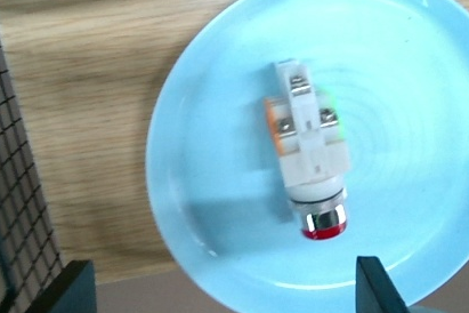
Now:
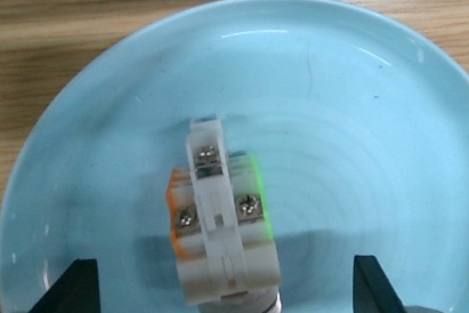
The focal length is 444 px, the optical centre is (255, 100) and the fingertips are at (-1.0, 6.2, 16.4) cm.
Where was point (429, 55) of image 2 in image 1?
[447, 7]
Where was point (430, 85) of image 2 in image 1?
[448, 30]
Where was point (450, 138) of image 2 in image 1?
[463, 71]
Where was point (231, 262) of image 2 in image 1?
[317, 154]
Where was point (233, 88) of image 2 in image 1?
[302, 39]
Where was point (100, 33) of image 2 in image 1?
[205, 2]
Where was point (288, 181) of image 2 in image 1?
[343, 107]
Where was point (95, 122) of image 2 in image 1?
[206, 69]
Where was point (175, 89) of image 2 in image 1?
[260, 42]
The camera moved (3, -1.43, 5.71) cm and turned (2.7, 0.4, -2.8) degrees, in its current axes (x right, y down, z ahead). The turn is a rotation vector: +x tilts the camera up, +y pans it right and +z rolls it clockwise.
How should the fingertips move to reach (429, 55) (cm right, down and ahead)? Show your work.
Same point in image 1: (447, 7)
Lens distortion: small
Corrected for the turn = (447, 7) rotated by (-2.7, -0.4, 2.8) degrees = (446, 38)
Shift in x = 446 - 429 = 17 px
Pixels from centre = 446 - 255 = 191 px
Depth = (focal length * move right - pixels from centre * move ahead) / shift = (444 * 3 - 191 * 5.71) / 17 = (1332 - 1090.61) / 17 = 241.39 / 17 = 14.2 cm
Right of the camera = (x - centre x) * depth / focal length = (429 - 255) * 14.2 / 444 = 5.6 cm
Down from the camera = (y - centre y) * depth / focal length = (55 - 100) * 14.2 / 444 = -1.4 cm
From the fingertips = (right, down, depth) - fingertips = (5.6, -1.4, 14.2) - (-1.0, 6.2, 16.4) = (6.6, -7.6, -2.2) cm
Would closing now pinch that exact spot? no
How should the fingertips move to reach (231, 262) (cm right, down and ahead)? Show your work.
Same point in image 1: (317, 154)
Lens distortion: small
Corrected for the turn = (317, 154) rotated by (-2.7, -0.4, 2.8) degrees = (311, 178)
Shift in y = 178 - 262 = -84 px
Pixels from centre = 178 - 100 = 78 px
Depth = (focal length * move down - pixels from centre * move ahead) / shift = (444 * (-1.43) - 78 * 5.71) / (-84) = (-634.92 - 445.38) / (-84) = -1080.3 / (-84) = 12.9 cm
Right of the camera = (x - centre x) * depth / focal length = (231 - 255) * 12.9 / 444 = -0.7 cm
Down from the camera = (y - centre y) * depth / focal length = (262 - 100) * 12.9 / 444 = 4.7 cm
From the fingertips = (right, down, depth) - fingertips = (-0.7, 4.7, 12.9) - (-1.0, 6.2, 16.4) = (0.3, -1.5, -3.5) cm
Would closing now pinch that exact spot? maybe
